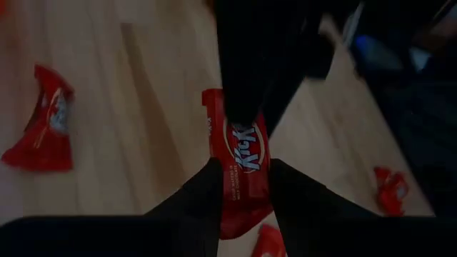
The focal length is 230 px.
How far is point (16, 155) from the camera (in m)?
0.14
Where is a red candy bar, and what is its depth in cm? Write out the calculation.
Pixel: (239, 168)
Opposite edges: (221, 163), (269, 157)
Size in the image = √((269 − 221)² + (163 − 157)²) = 48 px
True size ≈ 2.0 cm
Depth = focal length × true size / size in the image = 230 × 2.0 / 48 = 9.6 cm
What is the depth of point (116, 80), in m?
0.21
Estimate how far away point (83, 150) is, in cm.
17.7
